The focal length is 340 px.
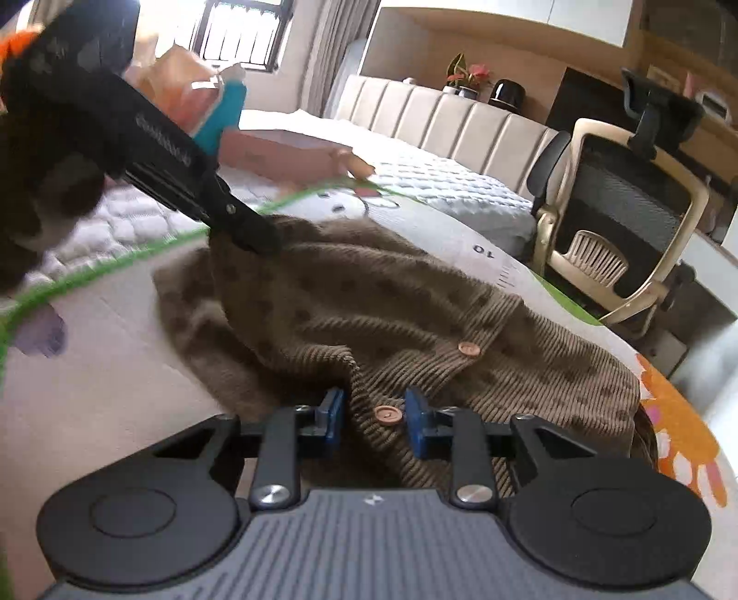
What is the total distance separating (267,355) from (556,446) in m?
0.124

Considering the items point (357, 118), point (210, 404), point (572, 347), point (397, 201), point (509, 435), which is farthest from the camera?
point (357, 118)

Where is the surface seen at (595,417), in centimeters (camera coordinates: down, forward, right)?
(6.0, 16.9, 13.2)

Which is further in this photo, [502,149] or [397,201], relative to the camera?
[502,149]

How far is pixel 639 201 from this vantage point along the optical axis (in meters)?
0.742

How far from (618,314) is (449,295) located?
887 millimetres

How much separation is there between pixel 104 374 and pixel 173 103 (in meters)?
0.622

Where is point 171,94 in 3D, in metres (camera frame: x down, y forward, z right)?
(-0.446, 0.502, -0.409)

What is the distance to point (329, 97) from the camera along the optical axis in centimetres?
239.1

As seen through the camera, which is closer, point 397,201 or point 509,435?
point 509,435

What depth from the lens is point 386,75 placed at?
188.5 centimetres

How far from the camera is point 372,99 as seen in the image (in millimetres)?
1715

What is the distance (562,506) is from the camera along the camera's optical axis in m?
0.048

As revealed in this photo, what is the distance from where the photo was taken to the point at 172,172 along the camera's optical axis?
111 millimetres

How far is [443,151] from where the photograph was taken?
4.960 ft

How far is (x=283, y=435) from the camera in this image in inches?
3.11

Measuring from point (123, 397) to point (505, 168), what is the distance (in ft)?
5.025

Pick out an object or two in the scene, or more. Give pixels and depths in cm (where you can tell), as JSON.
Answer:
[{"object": "barred window", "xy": [240, 33]}, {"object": "potted plant", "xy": [466, 76], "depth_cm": 152.2}, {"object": "padded cream headboard", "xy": [442, 115], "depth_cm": 147.7}, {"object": "bed", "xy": [442, 180]}]
